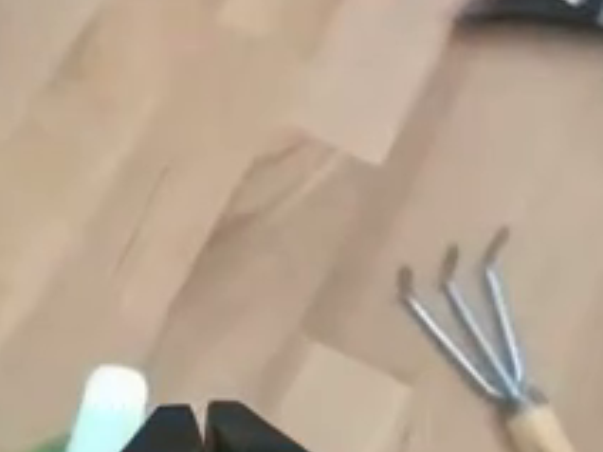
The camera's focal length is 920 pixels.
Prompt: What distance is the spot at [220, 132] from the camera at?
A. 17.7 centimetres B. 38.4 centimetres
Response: B

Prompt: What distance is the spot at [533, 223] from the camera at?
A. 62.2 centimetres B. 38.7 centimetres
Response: B

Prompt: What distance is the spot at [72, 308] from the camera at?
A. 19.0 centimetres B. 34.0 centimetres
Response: B

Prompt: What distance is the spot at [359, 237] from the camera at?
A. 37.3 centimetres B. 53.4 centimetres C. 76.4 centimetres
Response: A

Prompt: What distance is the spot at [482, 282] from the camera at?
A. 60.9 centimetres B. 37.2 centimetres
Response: B

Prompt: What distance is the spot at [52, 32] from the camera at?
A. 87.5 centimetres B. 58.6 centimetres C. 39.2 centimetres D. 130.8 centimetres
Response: C

